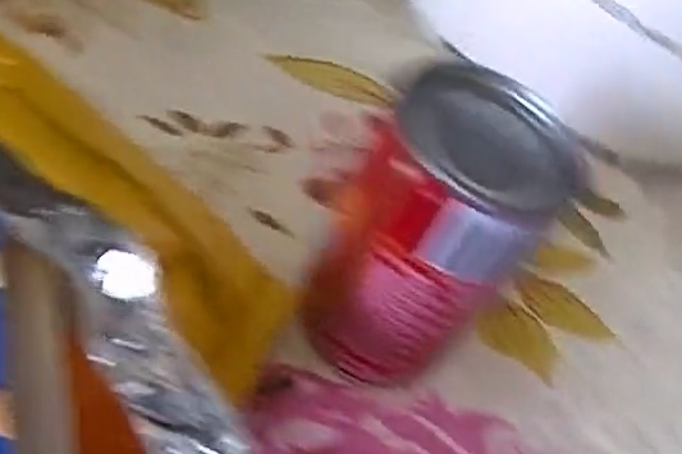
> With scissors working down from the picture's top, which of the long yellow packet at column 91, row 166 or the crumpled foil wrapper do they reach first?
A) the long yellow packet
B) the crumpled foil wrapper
A) the long yellow packet
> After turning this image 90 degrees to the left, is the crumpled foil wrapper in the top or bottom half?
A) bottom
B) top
A) bottom
